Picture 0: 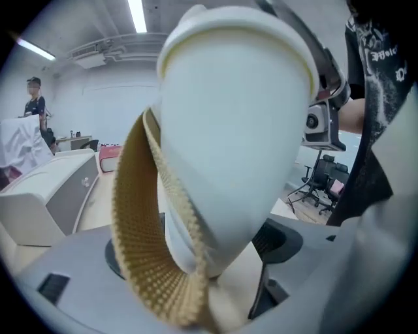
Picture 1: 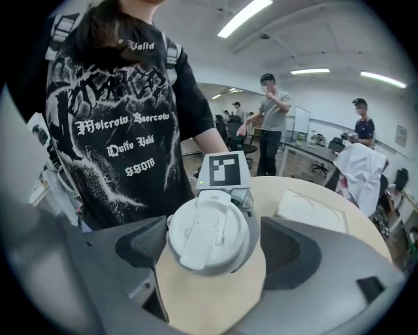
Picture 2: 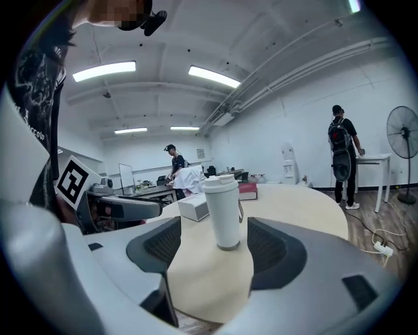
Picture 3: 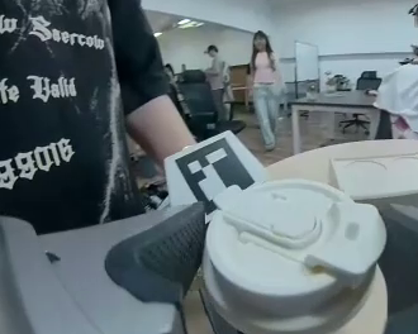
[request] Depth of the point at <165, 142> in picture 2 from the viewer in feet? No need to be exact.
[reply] Approximately 16 ft.
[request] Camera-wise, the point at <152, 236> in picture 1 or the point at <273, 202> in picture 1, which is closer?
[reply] The point at <152, 236> in picture 1.
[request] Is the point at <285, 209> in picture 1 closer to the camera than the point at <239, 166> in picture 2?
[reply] Yes.
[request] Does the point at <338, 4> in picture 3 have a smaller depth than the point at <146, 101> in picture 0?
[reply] No.
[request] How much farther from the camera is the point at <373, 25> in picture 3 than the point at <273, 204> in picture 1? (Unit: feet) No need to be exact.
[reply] 7 ft.
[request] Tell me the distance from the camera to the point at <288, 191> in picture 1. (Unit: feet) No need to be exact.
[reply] Approximately 1 ft.
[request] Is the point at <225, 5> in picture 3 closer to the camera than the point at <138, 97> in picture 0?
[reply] No.
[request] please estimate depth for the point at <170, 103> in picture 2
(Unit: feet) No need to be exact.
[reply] Approximately 10 ft.
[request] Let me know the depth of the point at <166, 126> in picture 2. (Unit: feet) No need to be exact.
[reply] Approximately 15 ft.
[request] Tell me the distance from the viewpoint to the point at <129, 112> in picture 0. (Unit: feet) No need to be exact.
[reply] Approximately 7 ft.
